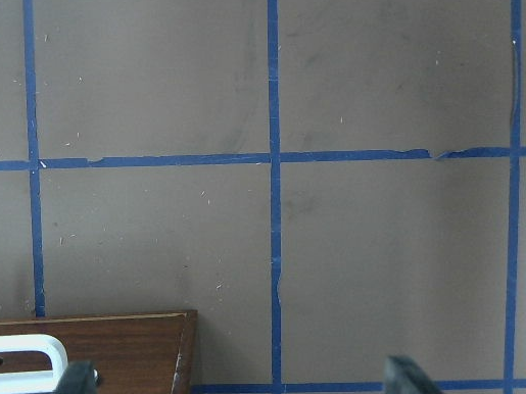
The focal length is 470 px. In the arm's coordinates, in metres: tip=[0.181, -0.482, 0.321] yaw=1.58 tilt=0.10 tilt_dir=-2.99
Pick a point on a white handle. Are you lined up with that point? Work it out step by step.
White handle: pixel (26, 382)
Where the gripper would land: (221, 255)
Offset right in the picture ≈ -0.154 m
Offset up in the picture ≈ -0.079 m
Picture right, in the arm's axes = (cos(yaw), sin(yaw)) = (cos(1.58), sin(1.58)) = (-0.009, 1.000)
Picture up, in the arm's axes = (-sin(yaw), cos(yaw)) = (-1.000, -0.009)
Move = offset right × picture right + offset up × picture up = -0.154 × (-0.009, 1.000) + (-0.079) × (-1.000, -0.009) = (0.080, -0.153) m
Target = tip + move = (0.181, -0.482) + (0.080, -0.153) = (0.261, -0.635) m
Distance to move = √(0.080² + (-0.153)²) = 0.173 m
Lined up (within 0.02 m)? 0.173 ≥ 0.02, so no
